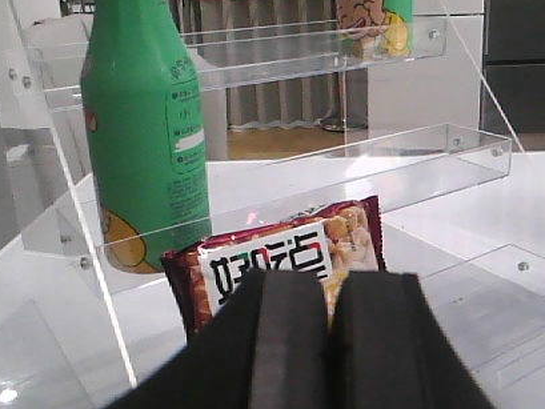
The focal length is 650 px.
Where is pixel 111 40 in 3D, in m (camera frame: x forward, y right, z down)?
(0.361, -0.087, -0.089)

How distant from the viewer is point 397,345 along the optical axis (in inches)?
3.58

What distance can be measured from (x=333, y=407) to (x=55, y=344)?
48.3 cm

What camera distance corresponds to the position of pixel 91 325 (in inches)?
21.60

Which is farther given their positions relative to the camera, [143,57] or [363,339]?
[143,57]

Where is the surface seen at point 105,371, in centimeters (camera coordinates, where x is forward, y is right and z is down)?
(48.8, -11.7, 11.8)

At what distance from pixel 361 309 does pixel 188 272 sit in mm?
266

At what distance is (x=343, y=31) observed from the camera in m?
0.524

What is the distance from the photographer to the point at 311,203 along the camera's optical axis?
42.2 cm

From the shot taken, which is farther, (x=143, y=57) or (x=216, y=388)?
(x=143, y=57)

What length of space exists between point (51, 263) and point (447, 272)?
383 millimetres

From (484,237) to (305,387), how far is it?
1.994ft

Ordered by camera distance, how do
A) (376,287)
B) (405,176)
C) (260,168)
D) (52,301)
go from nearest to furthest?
(376,287), (405,176), (52,301), (260,168)

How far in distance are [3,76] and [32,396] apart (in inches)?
8.93

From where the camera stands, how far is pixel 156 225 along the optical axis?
0.386 m

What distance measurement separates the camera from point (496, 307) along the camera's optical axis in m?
0.526

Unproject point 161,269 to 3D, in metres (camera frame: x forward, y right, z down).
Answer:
(0.393, -0.064, 0.038)

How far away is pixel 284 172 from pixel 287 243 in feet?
1.326

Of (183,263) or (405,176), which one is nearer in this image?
(183,263)

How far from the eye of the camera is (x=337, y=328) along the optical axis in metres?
0.100

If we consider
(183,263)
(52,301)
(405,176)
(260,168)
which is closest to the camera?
(183,263)

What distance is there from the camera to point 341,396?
8.3cm

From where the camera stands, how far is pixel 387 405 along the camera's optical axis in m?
0.078
